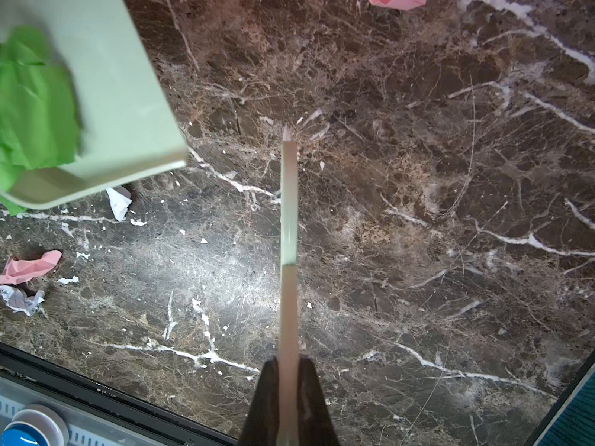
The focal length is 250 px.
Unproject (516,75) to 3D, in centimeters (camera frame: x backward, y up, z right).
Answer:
(-25.2, 13.0, 20.5)

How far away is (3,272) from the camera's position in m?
0.325

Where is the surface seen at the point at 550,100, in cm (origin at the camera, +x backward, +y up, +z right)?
(-25.4, 10.9, 23.8)

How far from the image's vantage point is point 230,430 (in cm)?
35.0

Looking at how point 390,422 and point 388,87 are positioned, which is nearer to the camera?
point 388,87

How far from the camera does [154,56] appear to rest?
0.870ft

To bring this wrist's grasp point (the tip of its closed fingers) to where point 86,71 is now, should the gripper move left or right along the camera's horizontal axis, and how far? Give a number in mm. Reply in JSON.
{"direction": "left", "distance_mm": 103}

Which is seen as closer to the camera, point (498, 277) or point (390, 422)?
point (498, 277)

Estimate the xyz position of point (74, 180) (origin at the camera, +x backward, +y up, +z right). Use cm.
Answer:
(-14.0, 2.3, -13.1)

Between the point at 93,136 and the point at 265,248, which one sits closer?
the point at 93,136

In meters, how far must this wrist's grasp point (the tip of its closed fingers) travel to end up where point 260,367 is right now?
0.271

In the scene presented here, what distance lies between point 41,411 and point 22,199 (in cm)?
42.9

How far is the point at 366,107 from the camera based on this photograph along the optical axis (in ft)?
0.864

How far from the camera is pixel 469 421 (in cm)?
32.4

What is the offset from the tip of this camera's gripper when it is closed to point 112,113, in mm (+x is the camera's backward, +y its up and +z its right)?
(-38, 108, -93)

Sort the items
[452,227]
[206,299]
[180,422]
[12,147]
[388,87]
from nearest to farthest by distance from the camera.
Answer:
[12,147] < [388,87] < [452,227] < [206,299] < [180,422]

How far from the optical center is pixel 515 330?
0.977 feet

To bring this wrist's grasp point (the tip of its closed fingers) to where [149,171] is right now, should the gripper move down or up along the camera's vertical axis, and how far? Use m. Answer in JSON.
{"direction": "up", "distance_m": 0.079}

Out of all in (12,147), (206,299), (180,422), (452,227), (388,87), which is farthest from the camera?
(180,422)

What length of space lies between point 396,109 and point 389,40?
5.9cm

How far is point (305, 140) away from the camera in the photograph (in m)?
0.273

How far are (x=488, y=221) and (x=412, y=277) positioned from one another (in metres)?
0.095

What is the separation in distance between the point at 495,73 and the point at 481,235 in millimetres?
148

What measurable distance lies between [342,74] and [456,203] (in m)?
0.173

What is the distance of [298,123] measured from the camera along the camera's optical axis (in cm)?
27.0

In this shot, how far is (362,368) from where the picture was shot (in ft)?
1.045

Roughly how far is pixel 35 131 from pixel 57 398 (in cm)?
45.1
